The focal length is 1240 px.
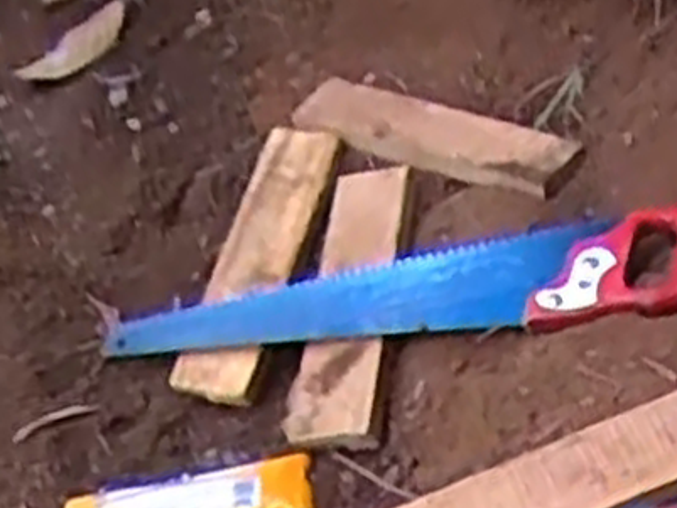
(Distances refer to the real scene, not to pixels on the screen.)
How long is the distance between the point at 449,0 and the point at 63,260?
39.9 centimetres

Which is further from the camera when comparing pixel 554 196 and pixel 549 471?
pixel 554 196

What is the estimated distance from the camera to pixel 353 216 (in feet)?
3.182

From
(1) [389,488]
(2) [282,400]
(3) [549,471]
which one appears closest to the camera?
(3) [549,471]

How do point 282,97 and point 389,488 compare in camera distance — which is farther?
point 282,97

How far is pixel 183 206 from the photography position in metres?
1.075

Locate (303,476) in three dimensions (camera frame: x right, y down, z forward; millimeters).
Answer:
(-24, 151, 841)

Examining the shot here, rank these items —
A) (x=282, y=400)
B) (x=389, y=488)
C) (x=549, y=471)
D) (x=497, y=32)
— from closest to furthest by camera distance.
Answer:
1. (x=549, y=471)
2. (x=389, y=488)
3. (x=282, y=400)
4. (x=497, y=32)

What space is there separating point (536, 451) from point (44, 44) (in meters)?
0.823

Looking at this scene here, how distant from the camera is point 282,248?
969 mm

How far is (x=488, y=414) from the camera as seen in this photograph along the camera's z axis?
32.02 inches

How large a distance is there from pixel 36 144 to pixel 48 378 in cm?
32.9

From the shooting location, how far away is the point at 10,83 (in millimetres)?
1338

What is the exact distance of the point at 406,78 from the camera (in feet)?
3.452

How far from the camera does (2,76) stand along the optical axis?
1.352 meters

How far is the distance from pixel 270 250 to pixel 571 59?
0.284m

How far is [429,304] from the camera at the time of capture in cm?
87.8

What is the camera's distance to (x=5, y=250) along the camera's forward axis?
113.3cm

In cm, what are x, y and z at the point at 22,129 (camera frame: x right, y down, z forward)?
(-31.0, -12.3, 127.8)

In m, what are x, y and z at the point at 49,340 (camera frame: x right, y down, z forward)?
(-0.231, 0.070, 1.028)

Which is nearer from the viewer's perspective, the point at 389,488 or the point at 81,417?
the point at 389,488

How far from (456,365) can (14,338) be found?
391 mm

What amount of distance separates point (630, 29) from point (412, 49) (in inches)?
7.69
